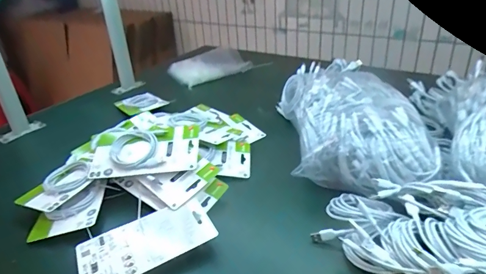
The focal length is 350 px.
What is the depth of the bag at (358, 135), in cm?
66.6
